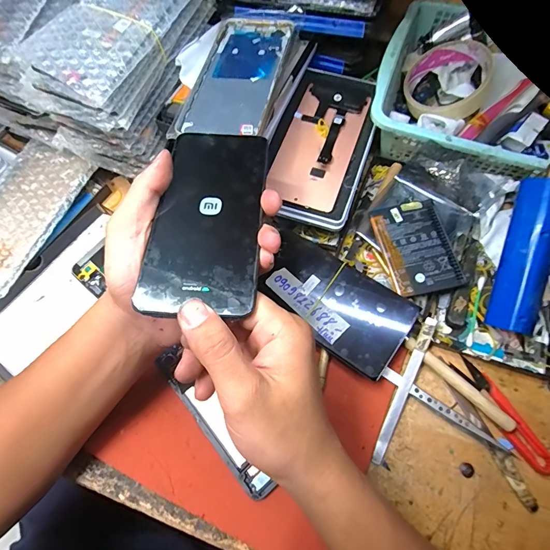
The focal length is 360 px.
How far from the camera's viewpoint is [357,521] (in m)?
0.206

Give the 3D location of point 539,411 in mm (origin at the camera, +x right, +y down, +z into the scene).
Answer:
(225, 116, 308)

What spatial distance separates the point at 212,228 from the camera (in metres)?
0.248

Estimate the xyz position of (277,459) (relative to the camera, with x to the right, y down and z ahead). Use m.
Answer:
(0.002, 0.101, 0.198)

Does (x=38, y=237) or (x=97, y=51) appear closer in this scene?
(x=97, y=51)

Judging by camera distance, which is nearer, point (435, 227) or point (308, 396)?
point (308, 396)

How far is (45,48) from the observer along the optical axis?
0.301m

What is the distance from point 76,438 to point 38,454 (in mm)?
25

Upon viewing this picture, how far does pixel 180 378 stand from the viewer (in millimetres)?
226

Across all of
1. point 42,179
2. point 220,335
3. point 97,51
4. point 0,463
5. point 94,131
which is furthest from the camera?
point 42,179

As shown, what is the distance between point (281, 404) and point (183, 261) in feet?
0.349

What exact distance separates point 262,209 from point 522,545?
1.045 feet

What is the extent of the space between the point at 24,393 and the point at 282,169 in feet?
0.933

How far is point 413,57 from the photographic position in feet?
1.305

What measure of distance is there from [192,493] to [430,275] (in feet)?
0.907

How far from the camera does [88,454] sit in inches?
12.10

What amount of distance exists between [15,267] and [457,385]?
42.1cm

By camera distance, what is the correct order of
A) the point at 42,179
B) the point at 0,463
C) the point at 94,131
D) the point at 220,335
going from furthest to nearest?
the point at 42,179 > the point at 94,131 > the point at 0,463 > the point at 220,335

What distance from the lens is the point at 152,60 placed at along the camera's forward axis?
0.324m

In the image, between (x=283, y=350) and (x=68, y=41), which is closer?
(x=283, y=350)

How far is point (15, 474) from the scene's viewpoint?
10.02 inches

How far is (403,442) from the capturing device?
0.306 metres

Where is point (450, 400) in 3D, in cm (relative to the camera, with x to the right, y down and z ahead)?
(15.3, 11.0, 31.7)
